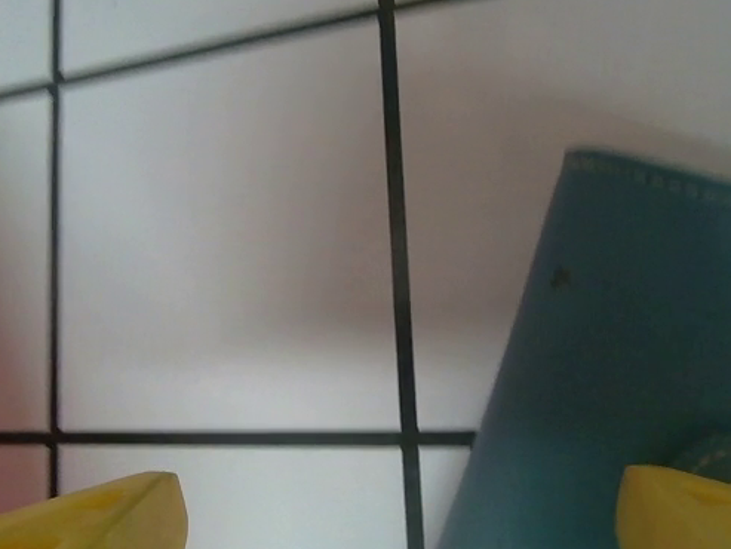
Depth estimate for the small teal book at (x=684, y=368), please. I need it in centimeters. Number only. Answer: 9.9
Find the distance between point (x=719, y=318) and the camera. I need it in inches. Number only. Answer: 3.9
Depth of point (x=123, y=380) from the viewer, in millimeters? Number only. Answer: 154
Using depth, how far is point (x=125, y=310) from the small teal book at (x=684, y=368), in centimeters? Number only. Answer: 13.2
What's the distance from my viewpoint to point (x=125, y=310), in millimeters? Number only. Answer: 156
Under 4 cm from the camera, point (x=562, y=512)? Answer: No.
